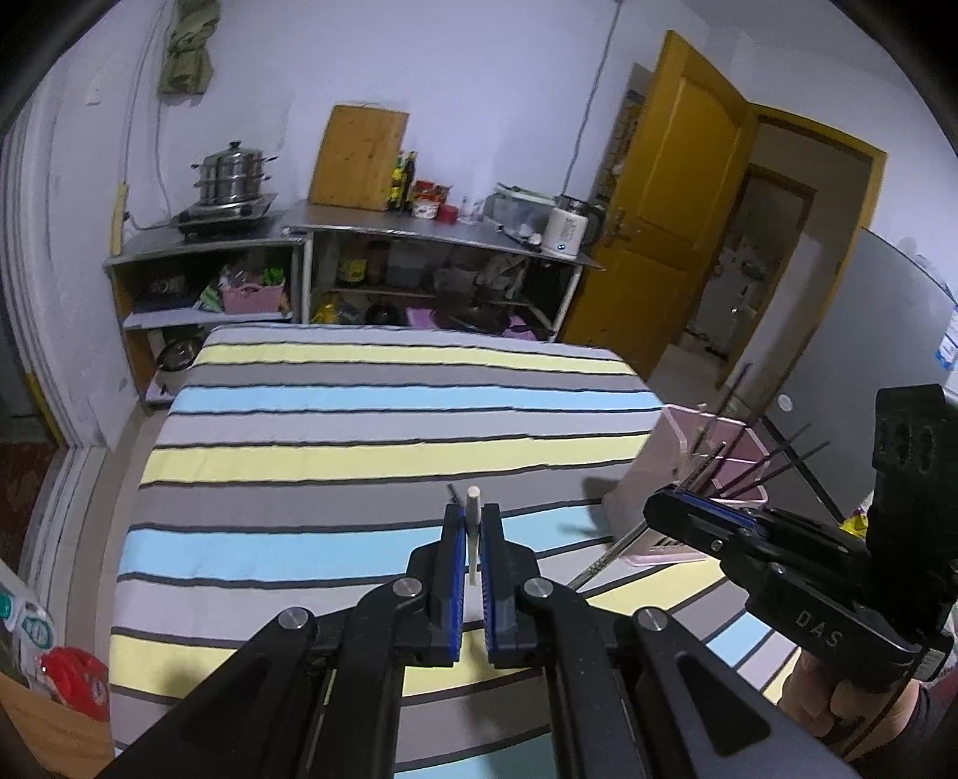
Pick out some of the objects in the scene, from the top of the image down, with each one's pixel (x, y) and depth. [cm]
wooden cutting board: [360, 148]; 109.8 cm
yellow wooden door: [672, 202]; 131.2 cm
clear plastic container: [521, 213]; 134.4 cm
red plastic object: [447, 214]; 133.1 cm
white electric kettle: [573, 223]; 118.8 cm
clear plastic container: [406, 265]; 144.0 cm
pink plastic basket: [249, 298]; 97.6 cm

